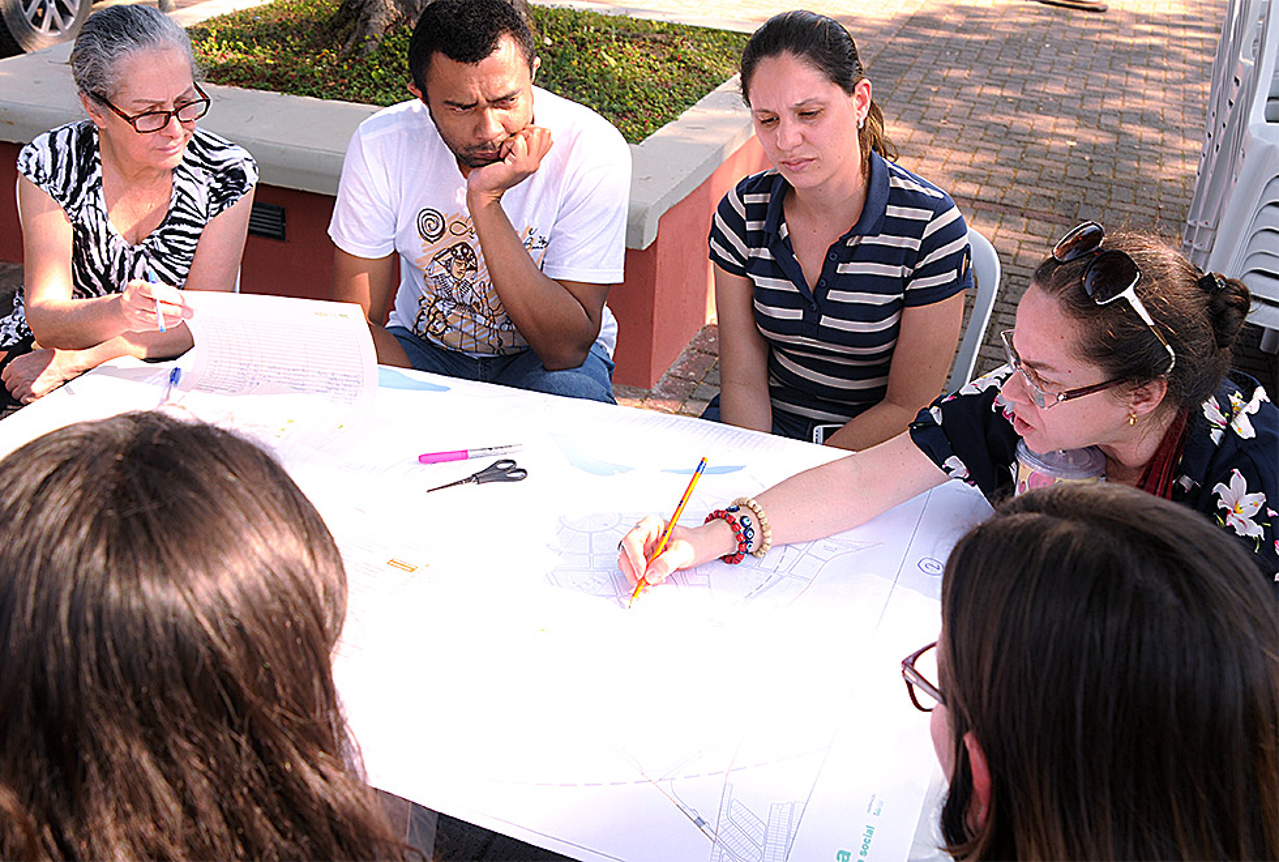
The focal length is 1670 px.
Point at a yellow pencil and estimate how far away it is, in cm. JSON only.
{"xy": [671, 525], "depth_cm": 175.9}
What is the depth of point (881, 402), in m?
2.367
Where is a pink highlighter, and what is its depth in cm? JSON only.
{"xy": [466, 453], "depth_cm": 193.1}
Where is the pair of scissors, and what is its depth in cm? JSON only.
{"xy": [491, 474], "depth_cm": 189.3}
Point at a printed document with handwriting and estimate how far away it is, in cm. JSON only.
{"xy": [279, 367], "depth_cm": 204.3}
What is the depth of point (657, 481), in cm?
191.7
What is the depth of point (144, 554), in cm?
120.7
